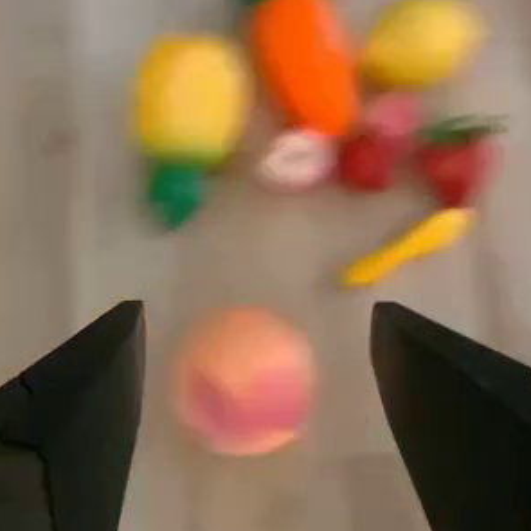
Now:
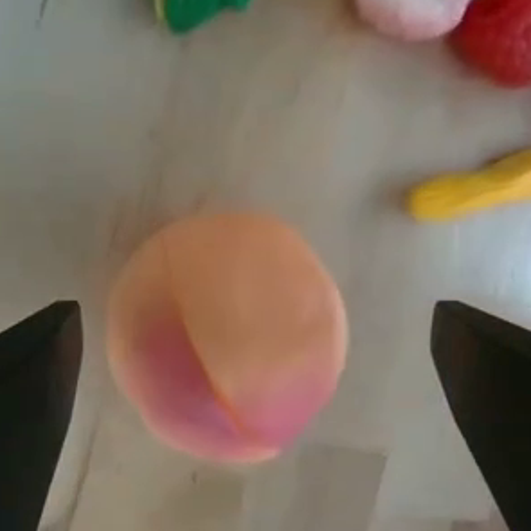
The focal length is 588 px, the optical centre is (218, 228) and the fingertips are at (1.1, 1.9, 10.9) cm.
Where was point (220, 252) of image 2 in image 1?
[221, 330]
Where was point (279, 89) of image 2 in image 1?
[240, 241]
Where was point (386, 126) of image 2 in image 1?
[314, 240]
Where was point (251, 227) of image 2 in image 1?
[236, 314]
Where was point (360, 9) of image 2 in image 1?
[263, 185]
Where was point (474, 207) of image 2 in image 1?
[385, 266]
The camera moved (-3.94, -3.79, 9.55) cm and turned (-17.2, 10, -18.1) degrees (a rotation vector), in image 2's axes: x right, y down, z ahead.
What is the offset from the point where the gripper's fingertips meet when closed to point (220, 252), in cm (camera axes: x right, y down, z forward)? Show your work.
In image 1: (221, 330)
Lens distortion: small
Without the rotation = (221, 330) rotated by (17.2, -10, 18.1) degrees = (114, 134)
Disparity in y = 134 - 252 = -118 px
Pixels from centre = 134 - 228 = -94 px
Depth = (focal length * move down - pixels from centre * move ahead) / disparity = (588 * (-3.79) - (-94) * 9.55) / (-118) = (-2228.52 - (-897.7)) / (-118) = -1330.82 / (-118) = 11.3 cm
Right of the camera = (x - centre x) * depth / focal length = (220 - 218) * 11.3 / 588 = 0.0 cm
Down from the camera = (y - centre y) * depth / focal length = (252 - 228) * 11.3 / 588 = 0.5 cm
Offset = (right, down, depth) - fingertips = (0.0, 0.5, 11.3) - (1.1, 1.9, 10.9) = (-1.1, -1.4, 0.4) cm
Would closing now pinch that exact spot? maybe
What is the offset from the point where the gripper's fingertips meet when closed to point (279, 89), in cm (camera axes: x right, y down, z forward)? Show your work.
In image 1: (240, 241)
Lens distortion: small
Without the rotation = (240, 241) rotated by (17.2, -10, 18.1) degrees = (160, 52)
Disparity in x = 160 - 279 = -119 px
Pixels from centre = 160 - 218 = -58 px
Depth = (focal length * move right - pixels from centre * move ahead) / disparity = (588 * (-3.94) - (-58) * 9.55) / (-119) = (-2316.72 - (-553.9)) / (-119) = -1762.82 / (-119) = 14.8 cm
Right of the camera = (x - centre x) * depth / focal length = (279 - 218) * 14.8 / 588 = 1.5 cm
Down from the camera = (y - centre y) * depth / focal length = (89 - 228) * 14.8 / 588 = -3.5 cm
Offset = (right, down, depth) - fingertips = (1.5, -3.5, 14.8) - (1.1, 1.9, 10.9) = (0.4, -5.4, 3.9) cm
Would closing now pinch that exact spot? no
